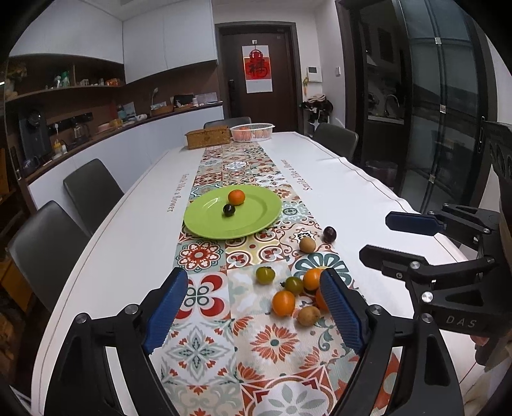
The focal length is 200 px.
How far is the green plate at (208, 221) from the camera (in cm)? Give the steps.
Actual size ~ 22.0 cm
Edges: (183, 218), (281, 205)
Size in the image = sqrt((281 - 183)**2 + (218 - 205)**2) = 99 px
Depth = focal length * actual size / size in the image = 200 * 22.0 / 99 = 44.4 cm
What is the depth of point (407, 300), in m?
0.21
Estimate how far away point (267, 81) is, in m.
2.07
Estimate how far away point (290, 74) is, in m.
2.02
